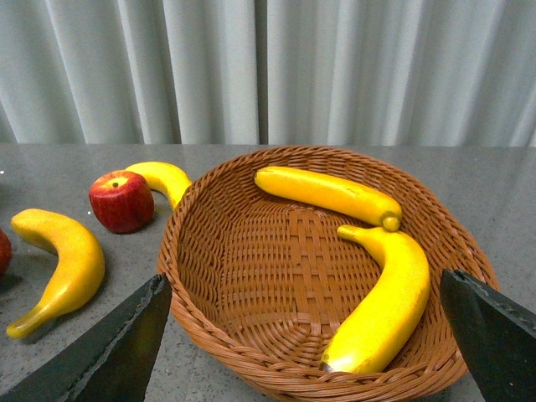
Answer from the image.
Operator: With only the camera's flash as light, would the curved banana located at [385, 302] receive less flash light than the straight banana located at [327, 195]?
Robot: no
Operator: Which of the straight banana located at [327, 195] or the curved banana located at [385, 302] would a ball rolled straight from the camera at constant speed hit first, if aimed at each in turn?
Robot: the curved banana
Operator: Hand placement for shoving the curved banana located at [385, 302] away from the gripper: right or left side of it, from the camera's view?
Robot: left
